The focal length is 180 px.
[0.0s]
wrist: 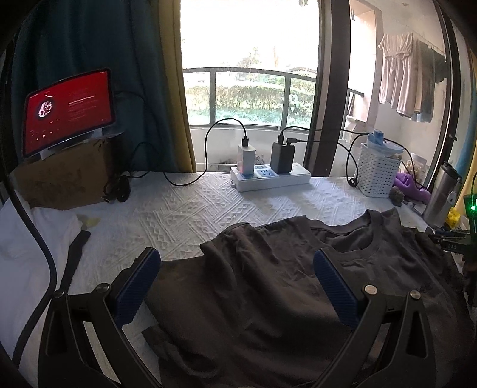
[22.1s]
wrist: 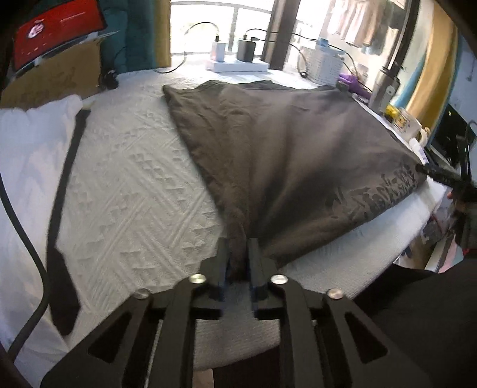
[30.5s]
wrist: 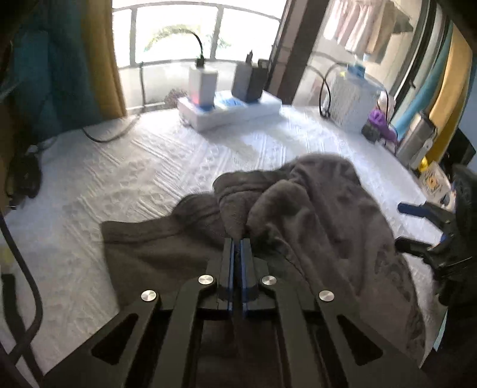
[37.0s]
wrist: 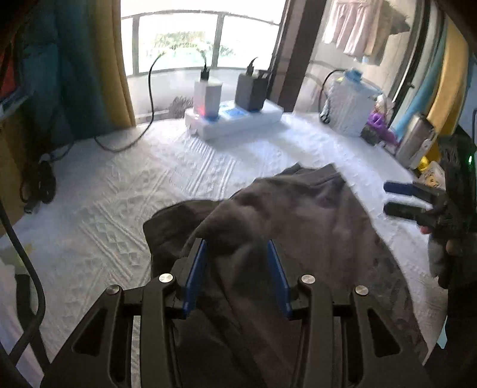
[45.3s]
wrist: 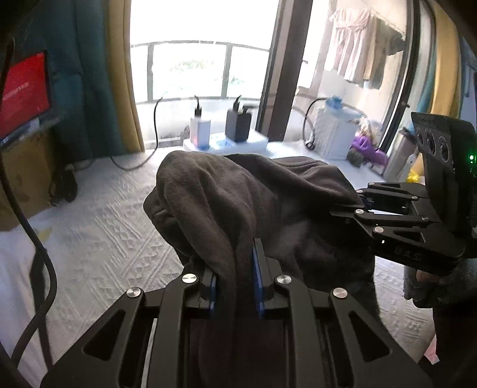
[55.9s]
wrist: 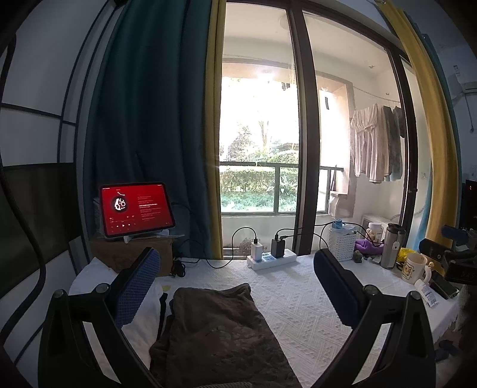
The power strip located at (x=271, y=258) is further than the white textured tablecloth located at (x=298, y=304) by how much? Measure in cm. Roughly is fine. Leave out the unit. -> 23
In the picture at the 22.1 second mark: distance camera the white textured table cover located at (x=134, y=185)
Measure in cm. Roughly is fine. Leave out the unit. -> 15
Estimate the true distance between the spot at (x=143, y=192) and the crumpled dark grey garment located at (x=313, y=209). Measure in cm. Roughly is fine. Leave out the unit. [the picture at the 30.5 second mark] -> 16
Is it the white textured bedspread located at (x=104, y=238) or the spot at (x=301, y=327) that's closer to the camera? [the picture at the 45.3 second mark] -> spot at (x=301, y=327)
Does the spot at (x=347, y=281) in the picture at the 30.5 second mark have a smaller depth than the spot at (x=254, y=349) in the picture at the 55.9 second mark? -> yes
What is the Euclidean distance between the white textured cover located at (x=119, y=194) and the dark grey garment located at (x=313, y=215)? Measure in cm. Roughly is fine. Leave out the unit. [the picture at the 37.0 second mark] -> 21
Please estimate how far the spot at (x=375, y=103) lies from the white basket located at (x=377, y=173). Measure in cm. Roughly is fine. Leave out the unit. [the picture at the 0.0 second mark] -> 200
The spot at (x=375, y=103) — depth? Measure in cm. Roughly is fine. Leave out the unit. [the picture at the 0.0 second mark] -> 148
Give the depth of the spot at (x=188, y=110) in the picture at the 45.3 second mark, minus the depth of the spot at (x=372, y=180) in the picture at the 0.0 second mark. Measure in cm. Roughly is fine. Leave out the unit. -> 118
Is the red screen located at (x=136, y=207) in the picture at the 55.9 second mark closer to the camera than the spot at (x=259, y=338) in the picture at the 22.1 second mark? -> no
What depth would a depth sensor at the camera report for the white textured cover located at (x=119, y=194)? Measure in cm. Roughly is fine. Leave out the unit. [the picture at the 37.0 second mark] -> 18
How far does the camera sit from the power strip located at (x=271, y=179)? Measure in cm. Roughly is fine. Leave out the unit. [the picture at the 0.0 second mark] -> 40
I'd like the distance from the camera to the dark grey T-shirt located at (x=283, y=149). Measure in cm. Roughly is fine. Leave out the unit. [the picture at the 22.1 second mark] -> 20
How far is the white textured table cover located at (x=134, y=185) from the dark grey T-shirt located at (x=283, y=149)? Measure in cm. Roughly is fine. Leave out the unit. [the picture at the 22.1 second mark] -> 16
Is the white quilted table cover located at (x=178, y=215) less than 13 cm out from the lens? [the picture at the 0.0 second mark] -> no
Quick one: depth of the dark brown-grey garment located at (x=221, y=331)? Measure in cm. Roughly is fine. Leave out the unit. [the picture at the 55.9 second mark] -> 30
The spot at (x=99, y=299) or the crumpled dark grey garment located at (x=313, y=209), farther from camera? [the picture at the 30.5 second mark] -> crumpled dark grey garment located at (x=313, y=209)
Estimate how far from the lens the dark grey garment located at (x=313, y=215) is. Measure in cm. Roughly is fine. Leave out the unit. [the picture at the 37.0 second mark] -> 18
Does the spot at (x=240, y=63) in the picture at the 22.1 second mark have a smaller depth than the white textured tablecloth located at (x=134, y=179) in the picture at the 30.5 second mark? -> no
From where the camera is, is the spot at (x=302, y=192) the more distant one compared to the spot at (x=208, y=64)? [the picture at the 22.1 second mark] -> no
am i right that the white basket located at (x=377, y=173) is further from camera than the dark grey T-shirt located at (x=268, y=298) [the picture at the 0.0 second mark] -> yes
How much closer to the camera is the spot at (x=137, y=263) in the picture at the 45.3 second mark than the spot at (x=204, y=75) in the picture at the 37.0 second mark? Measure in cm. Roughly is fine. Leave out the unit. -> 6
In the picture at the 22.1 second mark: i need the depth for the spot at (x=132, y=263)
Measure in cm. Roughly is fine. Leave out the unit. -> 11
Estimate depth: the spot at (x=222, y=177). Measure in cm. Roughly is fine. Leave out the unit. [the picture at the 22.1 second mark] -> 16
